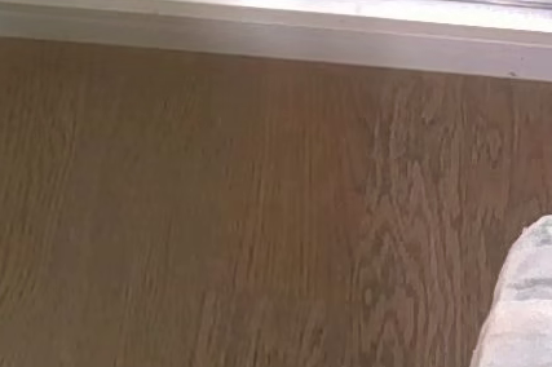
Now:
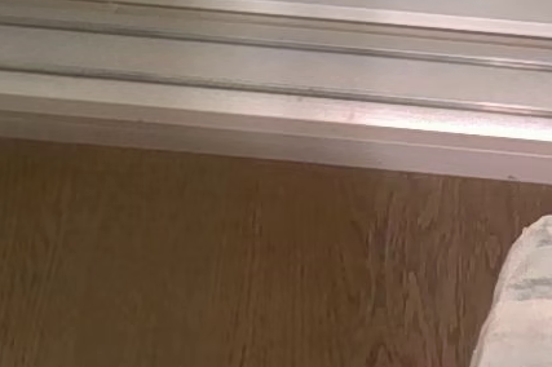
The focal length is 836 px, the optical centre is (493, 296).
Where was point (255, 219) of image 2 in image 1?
[265, 113]
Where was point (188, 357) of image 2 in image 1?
[201, 243]
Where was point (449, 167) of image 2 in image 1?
[451, 63]
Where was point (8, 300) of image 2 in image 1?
[27, 190]
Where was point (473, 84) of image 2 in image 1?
out of view
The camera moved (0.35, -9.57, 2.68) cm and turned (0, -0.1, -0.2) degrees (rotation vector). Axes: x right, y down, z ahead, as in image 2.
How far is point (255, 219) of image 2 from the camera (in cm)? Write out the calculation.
Match in image 1: (265, 113)
Lens distortion: small
Without the rotation = (265, 113) rotated by (0, 0.1, 0.2) degrees = (267, 112)
Parallax in y = 112 − 219 = -107 px
Pixels from centre = 112 − 296 = -184 px
Depth = (focal length × move down − pixels from centre × move ahead) ÷ parallax = (836 × (-9.57) − (-184) × 2.68) ÷ (-107) = (-8000.52 − (-493.12)) ÷ (-107) = -7507.4 ÷ (-107) = 70.2 cm
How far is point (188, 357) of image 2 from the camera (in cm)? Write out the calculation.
Match in image 1: (201, 243)
Lens distortion: small
Without the rotation = (201, 243) rotated by (0, 0.1, 0.2) degrees = (203, 242)
Parallax in y = 242 − 357 = -115 px
Pixels from centre = 242 − 296 = -54 px
Depth = (focal length × move down − pixels from centre × move ahead) ÷ parallax = (836 × (-9.57) − (-54) × 2.68) ÷ (-115) = (-8000.52 − (-144.72)) ÷ (-115) = -7855.8 ÷ (-115) = 68.3 cm
